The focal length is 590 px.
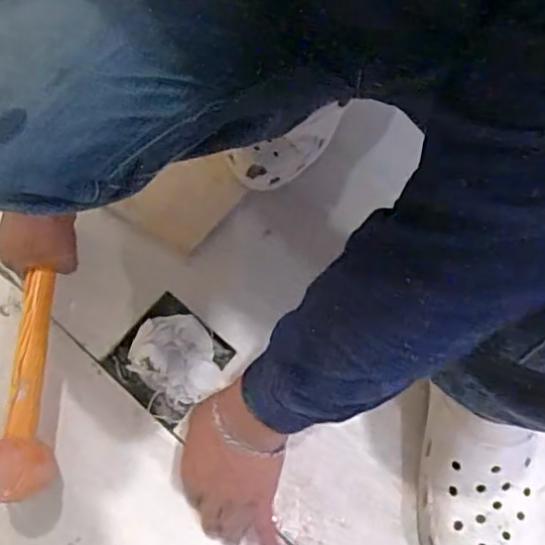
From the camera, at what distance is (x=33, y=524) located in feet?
1.91

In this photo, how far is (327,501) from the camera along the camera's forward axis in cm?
61.3

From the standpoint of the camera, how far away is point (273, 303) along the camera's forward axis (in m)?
0.68

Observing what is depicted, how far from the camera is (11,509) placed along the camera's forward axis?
57.8 cm

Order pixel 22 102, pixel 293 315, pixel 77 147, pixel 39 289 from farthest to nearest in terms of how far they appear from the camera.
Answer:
pixel 39 289 > pixel 293 315 > pixel 77 147 > pixel 22 102

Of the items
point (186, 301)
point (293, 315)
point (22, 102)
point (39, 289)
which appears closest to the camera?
point (22, 102)

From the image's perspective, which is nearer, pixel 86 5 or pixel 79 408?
pixel 86 5

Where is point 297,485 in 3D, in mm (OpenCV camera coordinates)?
(22, 205, 613)

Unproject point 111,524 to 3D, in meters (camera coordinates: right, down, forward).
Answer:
(-0.155, 0.235, 0.588)

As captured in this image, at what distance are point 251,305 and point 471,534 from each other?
295 millimetres

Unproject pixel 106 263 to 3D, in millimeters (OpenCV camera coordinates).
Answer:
(-189, -12, 659)

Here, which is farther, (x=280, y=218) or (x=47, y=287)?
(x=280, y=218)

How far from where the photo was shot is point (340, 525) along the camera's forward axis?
2.002 feet

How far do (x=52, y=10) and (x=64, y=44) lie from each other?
0.02 meters

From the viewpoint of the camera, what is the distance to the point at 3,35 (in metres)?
0.30

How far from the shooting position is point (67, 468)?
0.60m

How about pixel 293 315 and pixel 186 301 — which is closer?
pixel 293 315

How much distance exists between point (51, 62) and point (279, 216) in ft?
1.35

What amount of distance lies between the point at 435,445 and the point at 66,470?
0.36 m

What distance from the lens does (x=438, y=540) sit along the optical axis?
1.870 feet

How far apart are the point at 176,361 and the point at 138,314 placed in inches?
3.14

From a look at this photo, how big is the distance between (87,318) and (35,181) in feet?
1.10

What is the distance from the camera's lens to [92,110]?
32.4 cm
